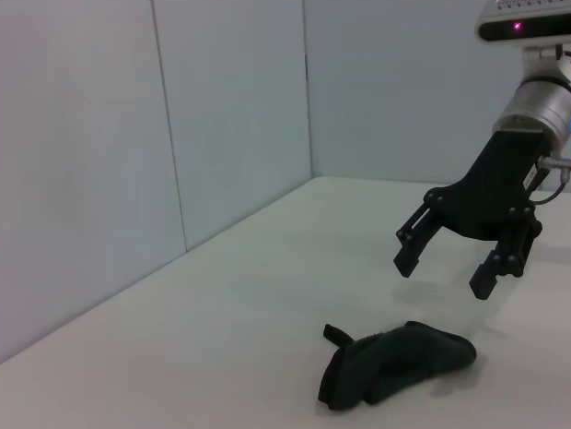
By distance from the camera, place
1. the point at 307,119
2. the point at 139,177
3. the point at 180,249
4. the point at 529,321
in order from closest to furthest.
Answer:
the point at 529,321 < the point at 139,177 < the point at 180,249 < the point at 307,119

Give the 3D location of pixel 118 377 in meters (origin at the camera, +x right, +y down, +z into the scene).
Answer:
(-0.147, 0.144, 0.495)

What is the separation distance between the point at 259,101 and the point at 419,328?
50.5cm

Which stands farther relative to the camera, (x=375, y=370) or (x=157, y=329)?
(x=157, y=329)

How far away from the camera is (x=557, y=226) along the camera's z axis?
772mm

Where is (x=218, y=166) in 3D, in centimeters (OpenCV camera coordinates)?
(-9.4, -6.8, 79.0)

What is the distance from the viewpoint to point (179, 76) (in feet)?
2.265

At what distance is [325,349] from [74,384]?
0.224m

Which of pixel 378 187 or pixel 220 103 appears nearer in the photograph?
pixel 220 103

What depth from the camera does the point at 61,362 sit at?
0.523 meters

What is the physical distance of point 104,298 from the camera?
63.3cm

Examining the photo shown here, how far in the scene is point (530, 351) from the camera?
1.643 feet

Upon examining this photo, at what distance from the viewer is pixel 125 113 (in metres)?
0.621

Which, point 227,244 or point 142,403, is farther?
point 227,244

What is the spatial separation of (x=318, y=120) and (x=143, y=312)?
548 millimetres

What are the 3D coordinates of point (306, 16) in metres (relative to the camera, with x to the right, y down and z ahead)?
(0.035, -0.338, 0.966)

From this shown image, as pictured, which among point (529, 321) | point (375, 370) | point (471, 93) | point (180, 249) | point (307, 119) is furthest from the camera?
point (307, 119)

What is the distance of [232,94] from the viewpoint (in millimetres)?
797

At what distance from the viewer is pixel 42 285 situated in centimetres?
55.8

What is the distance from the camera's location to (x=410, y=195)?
941 mm

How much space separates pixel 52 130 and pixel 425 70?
0.601m

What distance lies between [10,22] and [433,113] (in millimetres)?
655

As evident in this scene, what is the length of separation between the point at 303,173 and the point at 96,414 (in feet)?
2.167
